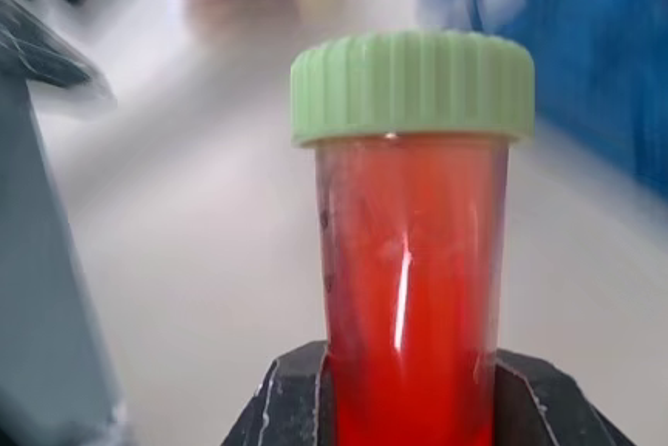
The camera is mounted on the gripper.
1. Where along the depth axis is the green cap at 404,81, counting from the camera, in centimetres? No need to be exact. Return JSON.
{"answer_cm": 7}
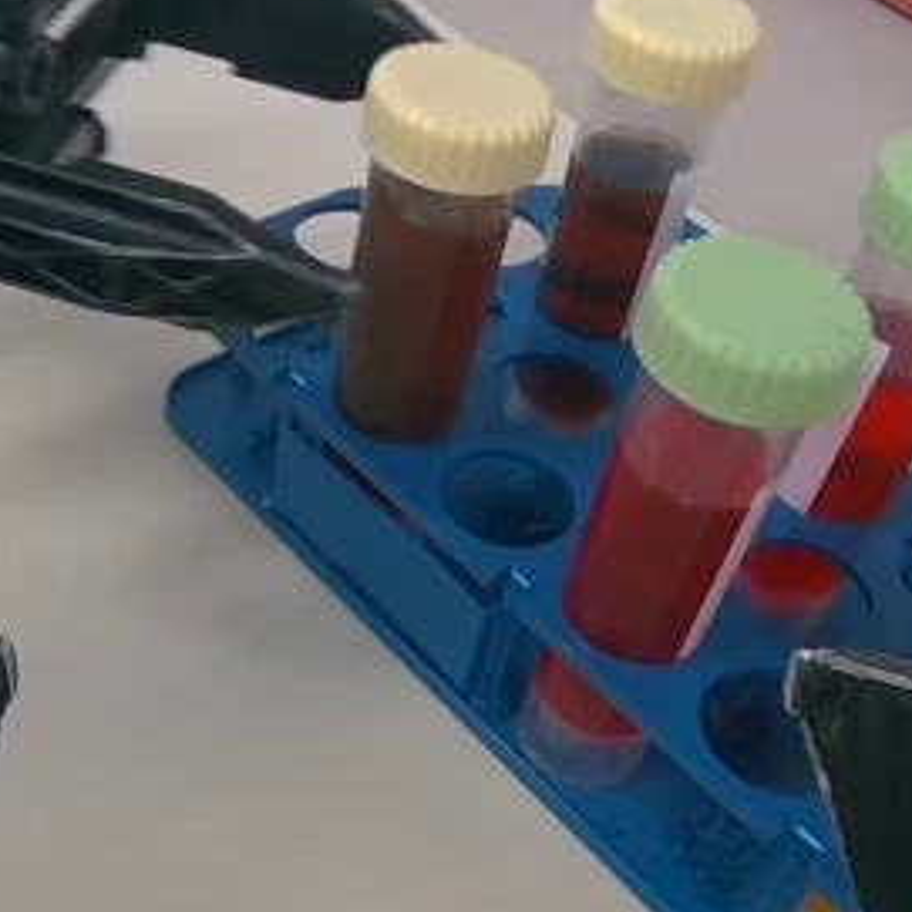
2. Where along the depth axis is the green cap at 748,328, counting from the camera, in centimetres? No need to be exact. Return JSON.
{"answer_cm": 19}
